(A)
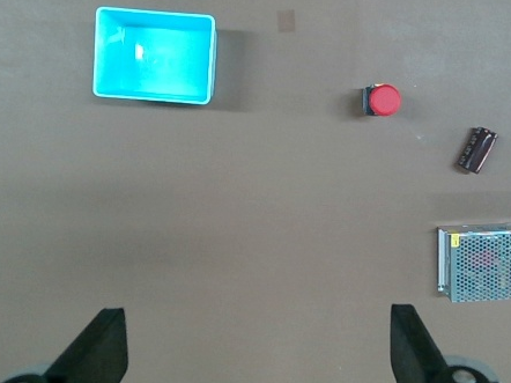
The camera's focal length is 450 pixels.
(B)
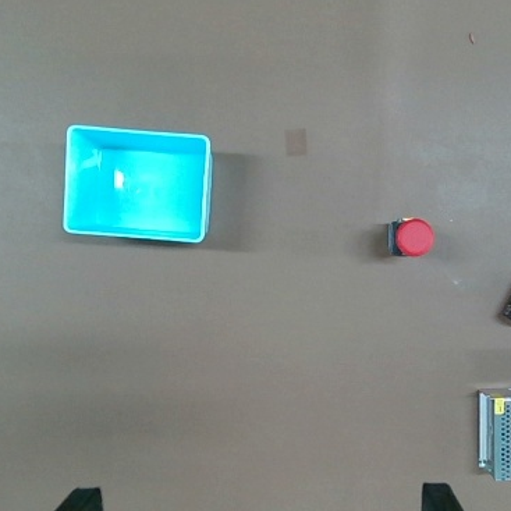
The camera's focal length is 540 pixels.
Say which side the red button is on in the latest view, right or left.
right

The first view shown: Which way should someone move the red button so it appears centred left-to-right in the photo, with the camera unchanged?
left

